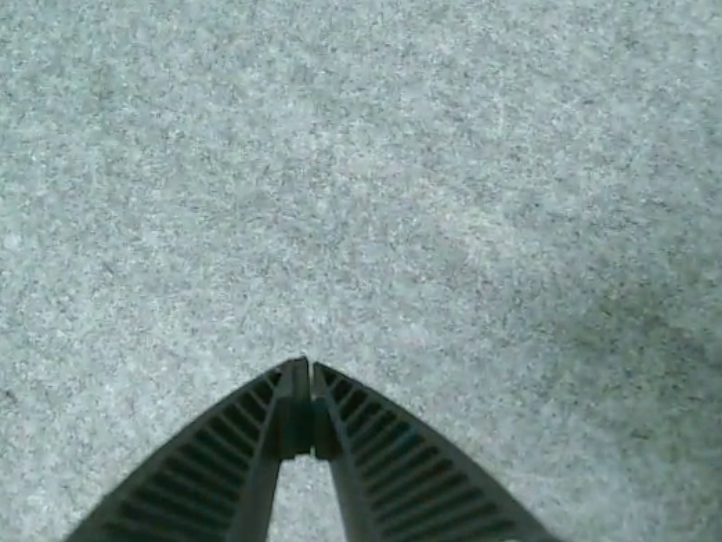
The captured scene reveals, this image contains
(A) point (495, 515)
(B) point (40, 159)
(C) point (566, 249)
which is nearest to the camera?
(A) point (495, 515)

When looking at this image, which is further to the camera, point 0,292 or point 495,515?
point 0,292

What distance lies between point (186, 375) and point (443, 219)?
0.148 m

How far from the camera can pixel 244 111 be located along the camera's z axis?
32.3 centimetres

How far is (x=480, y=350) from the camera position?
0.294 m

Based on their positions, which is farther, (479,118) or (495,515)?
(479,118)

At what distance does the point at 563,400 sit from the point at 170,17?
0.279 metres

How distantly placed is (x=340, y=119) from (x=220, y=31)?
0.083m

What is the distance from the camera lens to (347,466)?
0.332 feet

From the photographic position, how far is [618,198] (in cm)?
29.8

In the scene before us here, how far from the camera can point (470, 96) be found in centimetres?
31.3

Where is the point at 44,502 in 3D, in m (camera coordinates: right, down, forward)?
(-0.155, 0.113, 0.304)

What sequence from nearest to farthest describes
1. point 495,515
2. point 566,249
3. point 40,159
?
point 495,515 → point 566,249 → point 40,159

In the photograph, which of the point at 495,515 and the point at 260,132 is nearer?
the point at 495,515

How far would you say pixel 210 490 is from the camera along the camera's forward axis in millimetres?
94

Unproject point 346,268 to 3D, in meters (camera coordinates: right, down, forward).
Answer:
(-0.007, -0.001, 0.306)

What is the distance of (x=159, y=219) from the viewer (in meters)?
0.320

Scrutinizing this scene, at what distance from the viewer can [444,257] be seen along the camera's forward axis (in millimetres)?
302

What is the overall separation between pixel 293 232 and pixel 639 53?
0.623 feet

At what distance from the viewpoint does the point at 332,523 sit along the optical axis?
0.290 m

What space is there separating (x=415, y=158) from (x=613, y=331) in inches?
4.86

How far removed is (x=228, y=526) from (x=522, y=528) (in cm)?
4.0

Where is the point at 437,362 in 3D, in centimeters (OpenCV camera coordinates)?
(3.6, 4.3, 29.6)
